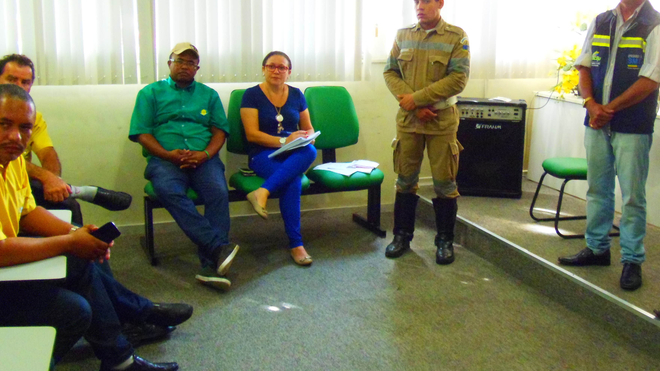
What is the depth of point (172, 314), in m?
3.321
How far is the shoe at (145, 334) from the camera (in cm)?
335.5
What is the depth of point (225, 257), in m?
4.069
